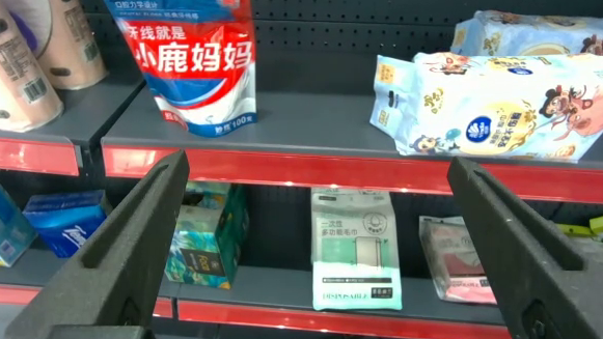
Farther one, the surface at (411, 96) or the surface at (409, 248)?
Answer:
surface at (409, 248)
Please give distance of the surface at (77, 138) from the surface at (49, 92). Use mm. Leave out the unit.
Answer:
74
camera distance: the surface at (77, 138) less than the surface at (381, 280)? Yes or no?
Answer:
yes
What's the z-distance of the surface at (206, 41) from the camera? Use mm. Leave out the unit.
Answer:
355
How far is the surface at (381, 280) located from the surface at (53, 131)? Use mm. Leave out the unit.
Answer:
560
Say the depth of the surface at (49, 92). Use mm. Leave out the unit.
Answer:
410
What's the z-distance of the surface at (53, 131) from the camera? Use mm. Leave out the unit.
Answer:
401
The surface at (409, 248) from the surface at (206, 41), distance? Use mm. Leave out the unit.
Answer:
595
